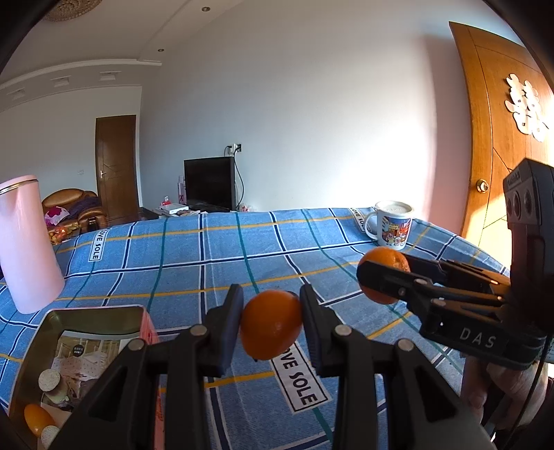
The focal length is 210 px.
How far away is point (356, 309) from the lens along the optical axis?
253 millimetres

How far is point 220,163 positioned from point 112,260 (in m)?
1.451

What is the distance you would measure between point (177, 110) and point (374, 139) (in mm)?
2419

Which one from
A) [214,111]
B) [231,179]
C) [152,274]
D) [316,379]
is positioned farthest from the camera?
[214,111]

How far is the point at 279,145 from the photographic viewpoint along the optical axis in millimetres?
1438

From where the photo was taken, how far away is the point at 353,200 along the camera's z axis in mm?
1218

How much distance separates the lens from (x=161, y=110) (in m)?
2.494

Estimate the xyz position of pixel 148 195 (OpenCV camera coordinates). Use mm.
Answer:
(-2336, -782, 3487)

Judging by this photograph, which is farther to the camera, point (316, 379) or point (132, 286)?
point (132, 286)

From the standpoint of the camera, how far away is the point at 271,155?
150.4 centimetres

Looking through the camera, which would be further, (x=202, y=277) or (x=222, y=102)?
(x=222, y=102)

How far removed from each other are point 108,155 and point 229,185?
3.326 metres

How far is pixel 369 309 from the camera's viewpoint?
0.814 ft

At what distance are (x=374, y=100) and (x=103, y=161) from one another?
4.349 m

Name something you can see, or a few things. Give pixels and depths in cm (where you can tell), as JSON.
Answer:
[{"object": "cartoon-printed white mug", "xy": [393, 225], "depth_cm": 40.9}, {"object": "small yellow-orange fruit", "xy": [35, 417]}, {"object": "open metal tin", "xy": [38, 343]}, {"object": "tall pink kettle", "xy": [26, 242]}, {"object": "blue checked cloth", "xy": [242, 256], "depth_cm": 38.5}, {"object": "smooth orange fruit", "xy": [272, 324], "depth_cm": 10.0}]

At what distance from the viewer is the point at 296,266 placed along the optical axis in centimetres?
36.3

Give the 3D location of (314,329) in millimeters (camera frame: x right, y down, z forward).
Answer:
(18, 38, 80)

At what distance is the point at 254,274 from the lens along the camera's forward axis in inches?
13.45
